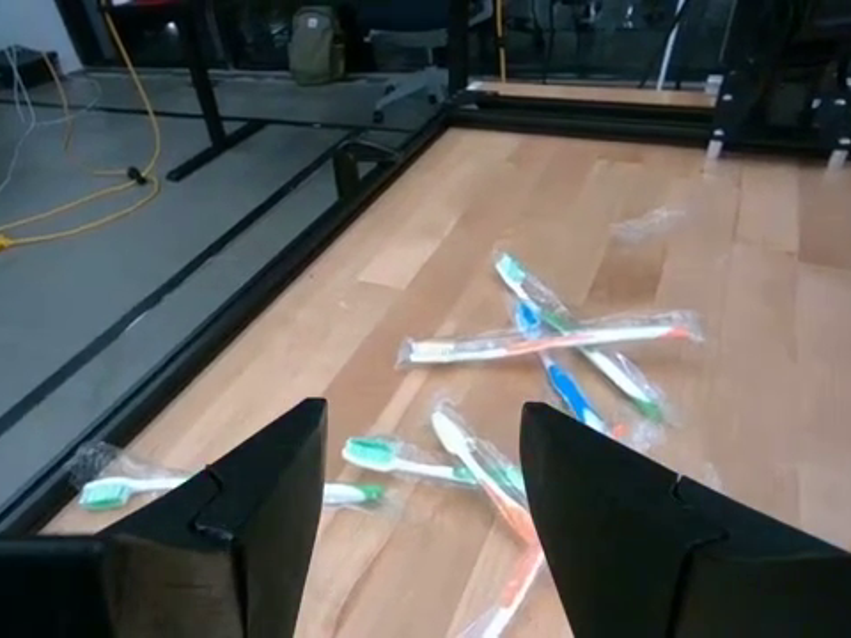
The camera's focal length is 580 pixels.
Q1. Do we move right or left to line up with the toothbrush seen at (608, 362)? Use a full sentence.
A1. The toothbrush seen at (608, 362) lies to the gripper's right.

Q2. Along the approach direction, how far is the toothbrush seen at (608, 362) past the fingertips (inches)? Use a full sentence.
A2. Only counting the approach direction, the toothbrush seen at (608, 362) is forward of the fingertip plane by 10.3 inches.

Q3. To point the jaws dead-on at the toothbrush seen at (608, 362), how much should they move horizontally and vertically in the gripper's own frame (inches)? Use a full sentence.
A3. Aligning the claw with the toothbrush seen at (608, 362) in the gripper's own frame takes 6.0 inches right and 4.0 inches down.

